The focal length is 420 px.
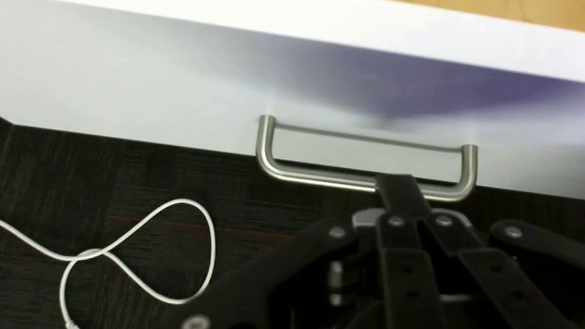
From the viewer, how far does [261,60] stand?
0.478 feet

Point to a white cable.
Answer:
(147,217)

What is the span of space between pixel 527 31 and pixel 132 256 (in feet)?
2.77

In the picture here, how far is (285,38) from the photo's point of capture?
130mm

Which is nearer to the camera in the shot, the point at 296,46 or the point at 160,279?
the point at 296,46

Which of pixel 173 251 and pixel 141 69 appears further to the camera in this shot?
pixel 173 251

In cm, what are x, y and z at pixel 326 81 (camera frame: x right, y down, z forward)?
(1.3, -3.1, 15.4)

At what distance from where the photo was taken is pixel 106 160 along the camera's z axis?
35.05 inches

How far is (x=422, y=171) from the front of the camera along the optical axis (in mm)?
254

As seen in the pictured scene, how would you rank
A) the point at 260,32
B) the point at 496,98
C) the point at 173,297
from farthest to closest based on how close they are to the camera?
the point at 173,297 → the point at 496,98 → the point at 260,32

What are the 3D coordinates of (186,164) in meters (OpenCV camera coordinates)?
(-0.221, 0.000, 0.897)

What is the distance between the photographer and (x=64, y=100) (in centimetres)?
21.2

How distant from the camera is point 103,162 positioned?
0.89 meters

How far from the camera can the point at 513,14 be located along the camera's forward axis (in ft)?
0.83

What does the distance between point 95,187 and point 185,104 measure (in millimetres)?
768

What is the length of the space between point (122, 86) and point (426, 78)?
12.6 cm

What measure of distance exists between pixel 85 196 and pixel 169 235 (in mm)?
185

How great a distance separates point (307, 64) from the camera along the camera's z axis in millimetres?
144
